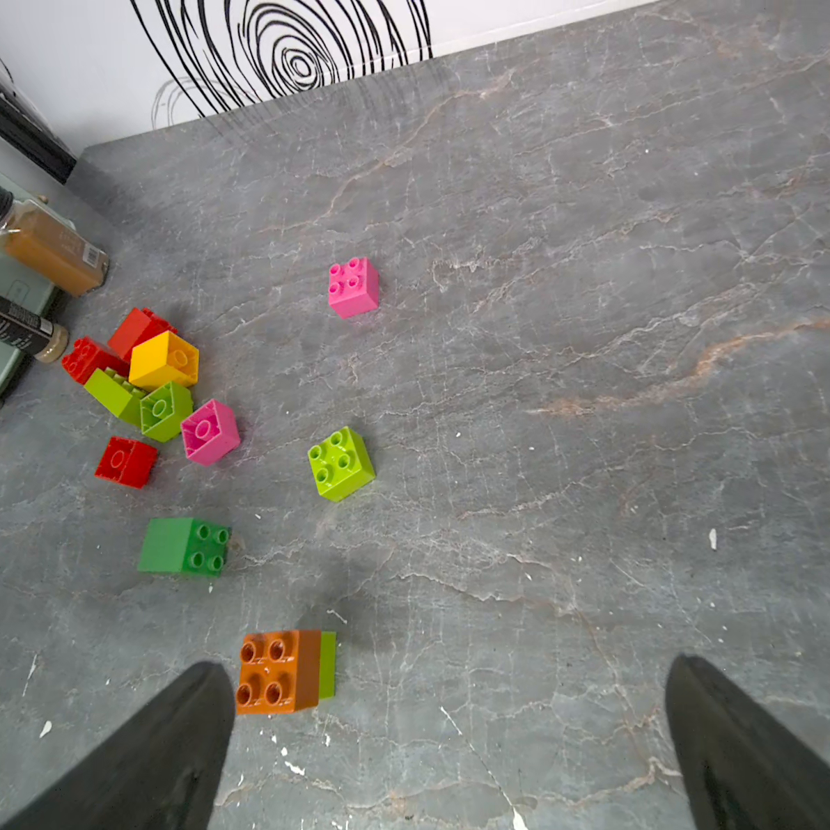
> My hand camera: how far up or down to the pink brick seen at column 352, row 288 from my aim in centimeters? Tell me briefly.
Just 1.4cm up.
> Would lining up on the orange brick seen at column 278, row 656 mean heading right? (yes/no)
No
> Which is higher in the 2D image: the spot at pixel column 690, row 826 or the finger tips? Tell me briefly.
In the 2D image, the finger tips appear higher than the spot at pixel column 690, row 826.
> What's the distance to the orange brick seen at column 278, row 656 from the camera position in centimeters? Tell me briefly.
Approximately 21.6cm.
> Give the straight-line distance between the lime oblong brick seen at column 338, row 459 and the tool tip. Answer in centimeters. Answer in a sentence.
Distance is 20.5cm.
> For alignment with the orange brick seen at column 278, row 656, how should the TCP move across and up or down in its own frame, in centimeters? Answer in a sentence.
In the end effector's frame, pointing the fingers straight at the orange brick seen at column 278, row 656 calls for a shift of 8.0cm left and 10.2cm down.
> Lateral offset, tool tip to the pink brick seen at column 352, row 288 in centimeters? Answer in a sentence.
I'd say 7.2cm left.
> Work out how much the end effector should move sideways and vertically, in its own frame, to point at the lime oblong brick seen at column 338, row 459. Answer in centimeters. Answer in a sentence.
It's 6.9cm left and 6.3cm down in the gripper's frame.
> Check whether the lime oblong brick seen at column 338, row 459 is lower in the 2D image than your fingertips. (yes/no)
No.
